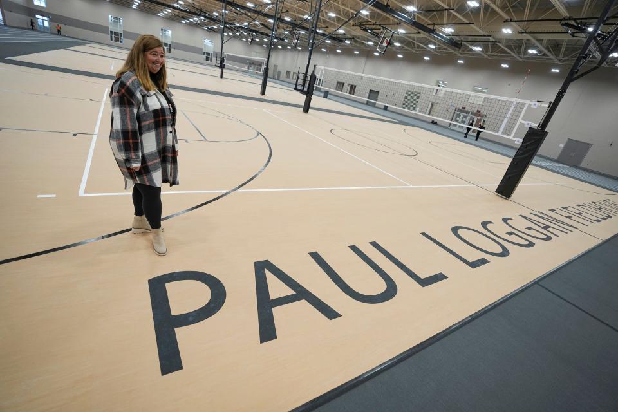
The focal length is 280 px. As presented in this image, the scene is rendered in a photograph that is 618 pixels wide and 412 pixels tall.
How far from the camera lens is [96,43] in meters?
37.0

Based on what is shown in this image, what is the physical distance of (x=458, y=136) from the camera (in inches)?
806

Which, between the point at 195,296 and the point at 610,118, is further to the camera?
the point at 610,118

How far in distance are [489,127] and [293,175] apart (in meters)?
24.1

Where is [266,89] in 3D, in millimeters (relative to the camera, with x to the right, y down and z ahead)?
(-3361, -9312, 22125)

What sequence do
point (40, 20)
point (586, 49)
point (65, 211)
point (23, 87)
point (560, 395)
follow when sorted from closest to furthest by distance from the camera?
point (560, 395)
point (65, 211)
point (586, 49)
point (23, 87)
point (40, 20)

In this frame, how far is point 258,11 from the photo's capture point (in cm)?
2919

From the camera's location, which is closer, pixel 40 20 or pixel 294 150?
pixel 294 150

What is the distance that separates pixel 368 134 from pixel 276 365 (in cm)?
1055

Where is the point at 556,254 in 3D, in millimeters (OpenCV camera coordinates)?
(3657, 718, 4102)

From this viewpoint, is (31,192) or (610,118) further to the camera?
(610,118)

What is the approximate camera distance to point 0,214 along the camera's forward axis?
101 inches

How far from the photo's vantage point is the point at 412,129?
17.6 meters

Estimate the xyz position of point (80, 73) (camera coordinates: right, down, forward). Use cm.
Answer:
(-886, -512, 1074)

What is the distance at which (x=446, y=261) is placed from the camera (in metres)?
3.29

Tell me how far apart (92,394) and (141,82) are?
1.90 metres

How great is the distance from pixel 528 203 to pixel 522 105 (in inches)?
800

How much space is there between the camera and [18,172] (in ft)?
10.8

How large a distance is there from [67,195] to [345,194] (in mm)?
3679

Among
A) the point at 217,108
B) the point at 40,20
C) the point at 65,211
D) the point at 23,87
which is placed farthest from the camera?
the point at 40,20

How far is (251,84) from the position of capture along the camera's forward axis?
23.5m

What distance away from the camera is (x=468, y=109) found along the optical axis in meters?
24.0

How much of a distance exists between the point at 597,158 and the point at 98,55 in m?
34.7
